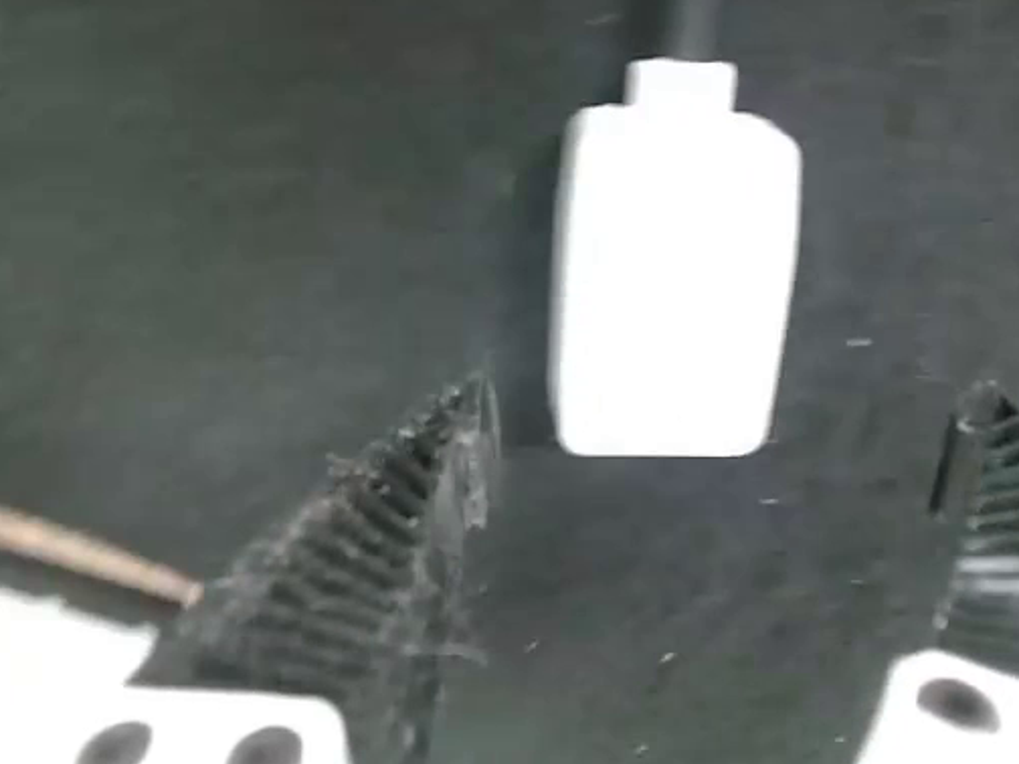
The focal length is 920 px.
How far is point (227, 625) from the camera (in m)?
0.086
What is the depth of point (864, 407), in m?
0.157
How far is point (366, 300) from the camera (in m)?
0.137
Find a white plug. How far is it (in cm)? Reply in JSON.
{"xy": [674, 275], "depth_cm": 12.7}
